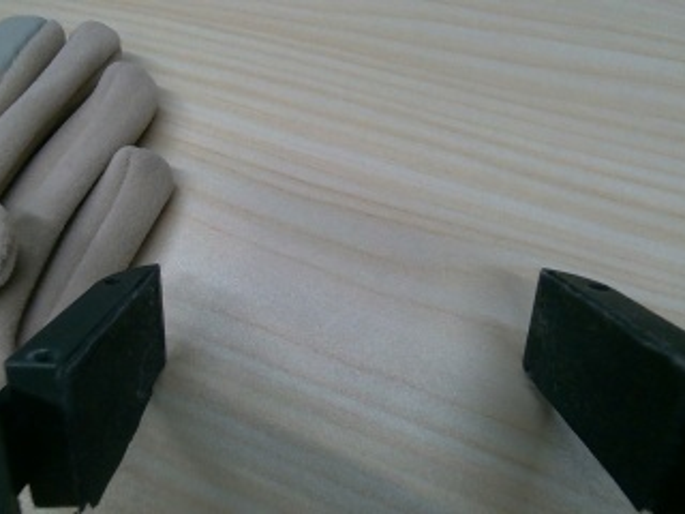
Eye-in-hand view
Could you estimate how far the point at x=557, y=123 is from the camera? Roughly is fine. Answer: approximately 0.15 metres
Tell me the distance from the camera to the point at x=638, y=433. Roughly is fine. Answer: approximately 0.07 metres
The point at x=630, y=140 — depth? Roughly is fine. Answer: approximately 0.15 metres
how far the point at x=587, y=153 from the point at x=638, y=433
Roughly is fine. Answer: approximately 0.10 metres
Depth estimate for the point at x=225, y=221, please. Roughly is fine. Answer: approximately 0.12 metres
Which of the two, the point at x=587, y=153 or the point at x=377, y=345, is further from the camera? Answer: the point at x=587, y=153
